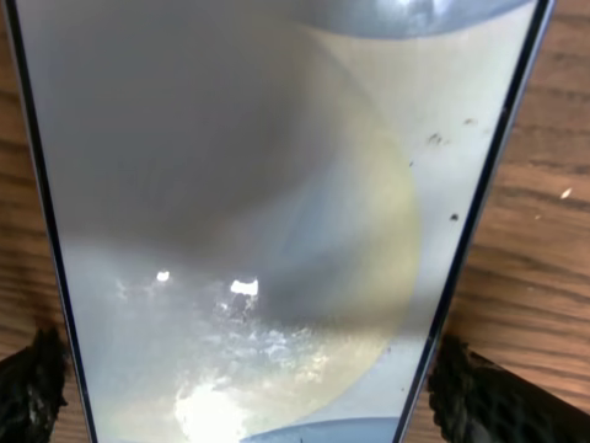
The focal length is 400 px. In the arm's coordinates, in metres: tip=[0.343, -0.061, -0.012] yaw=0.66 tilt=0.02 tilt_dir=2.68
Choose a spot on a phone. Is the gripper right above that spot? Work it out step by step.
Phone: at (267, 134)
Spot straight below the gripper: (249, 360)
Gap right in the image ~ 0.002 m
Gap up in the image ~ 0.055 m
Image right, in the arm's axes = (cos(yaw), sin(yaw)) = (cos(0.66), sin(0.66)) = (0.790, 0.613)
Image up, in the arm's axes = (-sin(yaw), cos(yaw)) = (-0.613, 0.790)
Move = gap right * image right + gap up * image up = 0.002 * (0.790, 0.613) + 0.055 * (-0.613, 0.790) = (-0.032, 0.045) m
New position = tip + move = (0.343, -0.061) + (-0.032, 0.045) = (0.311, -0.016) m
Distance to move = sqrt((-0.032)**2 + 0.045**2) = 0.055 m
Lined up (within 0.02 m)? 0.055 >= 0.02, so no
